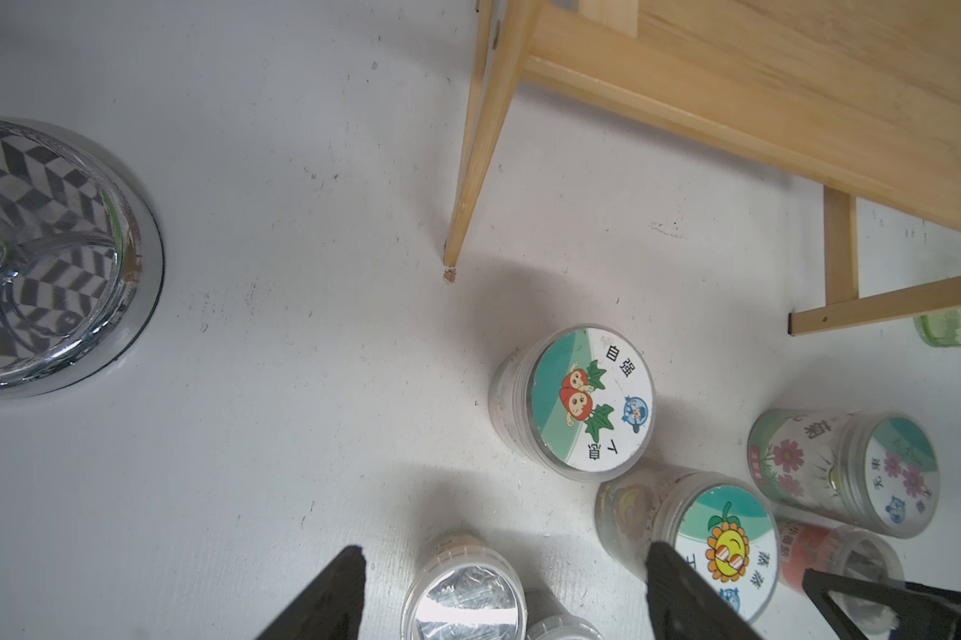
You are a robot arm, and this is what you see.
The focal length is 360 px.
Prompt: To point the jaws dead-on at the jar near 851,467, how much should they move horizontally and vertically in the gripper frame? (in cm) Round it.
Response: 25 right, 10 down

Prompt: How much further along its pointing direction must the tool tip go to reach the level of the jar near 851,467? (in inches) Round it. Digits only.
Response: 5

